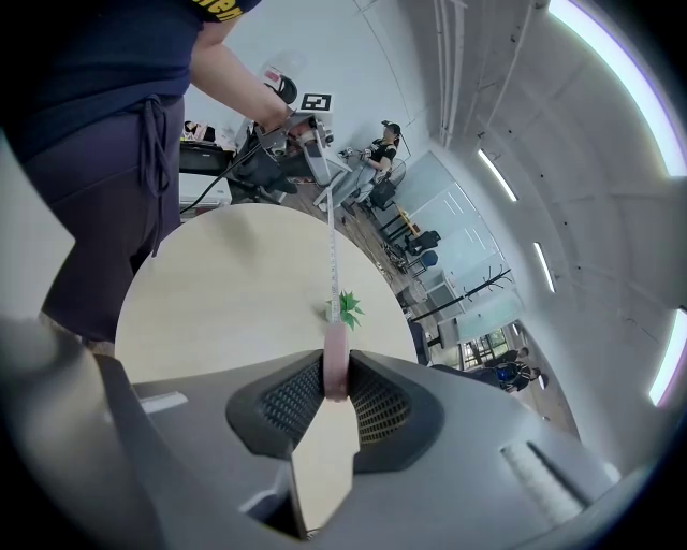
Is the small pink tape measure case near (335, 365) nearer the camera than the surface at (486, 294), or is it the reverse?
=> The small pink tape measure case near (335, 365)
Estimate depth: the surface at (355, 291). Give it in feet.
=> Approximately 2.0ft
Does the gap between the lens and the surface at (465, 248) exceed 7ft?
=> Yes
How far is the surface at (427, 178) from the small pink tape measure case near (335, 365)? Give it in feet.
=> Approximately 16.2ft
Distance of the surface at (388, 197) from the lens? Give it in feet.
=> Approximately 12.7ft
